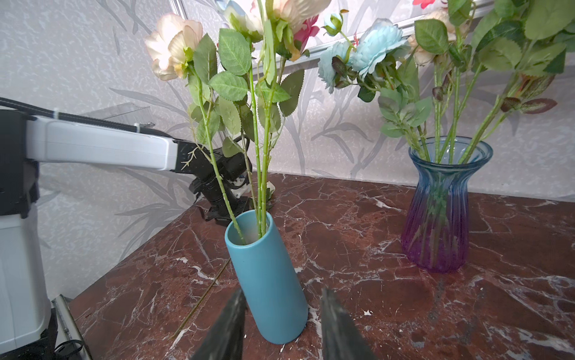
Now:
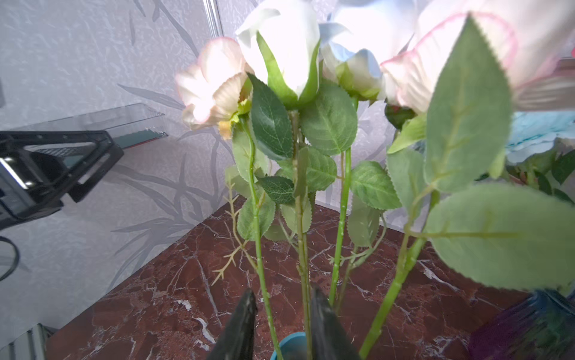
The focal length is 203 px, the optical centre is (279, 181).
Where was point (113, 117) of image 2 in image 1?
[107, 115]
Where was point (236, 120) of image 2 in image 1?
[186, 64]
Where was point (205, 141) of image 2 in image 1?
[189, 134]
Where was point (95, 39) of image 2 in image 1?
[88, 52]
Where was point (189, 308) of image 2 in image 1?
[185, 261]
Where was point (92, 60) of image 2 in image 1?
[86, 69]
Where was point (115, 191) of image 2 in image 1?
[115, 179]
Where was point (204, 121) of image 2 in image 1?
[166, 68]
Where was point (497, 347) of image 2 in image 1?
[412, 227]
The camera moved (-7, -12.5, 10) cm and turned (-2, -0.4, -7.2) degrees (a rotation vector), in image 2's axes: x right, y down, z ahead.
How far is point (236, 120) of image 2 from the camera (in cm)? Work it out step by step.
Match in image 1: (186, 64)
Lens distortion: small, but non-square pixels can throw off triangulation
Estimated depth ~ 17.2 cm
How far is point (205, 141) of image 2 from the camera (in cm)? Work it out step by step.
Match in image 1: (189, 134)
Lens distortion: small
Without the rotation = (189, 134) rotated by (2, 0.4, 7.2) degrees = (197, 116)
Disparity in y = 116 - 141 = -25 px
Pixels from centre = 116 - 181 = -65 px
Depth = (focal length * move down - pixels from centre * move ahead) / disparity = (203 * (-12.5) - (-65) * 10) / (-25) = (-2537.5 - (-650)) / (-25) = -1887.5 / (-25) = 75.5 cm
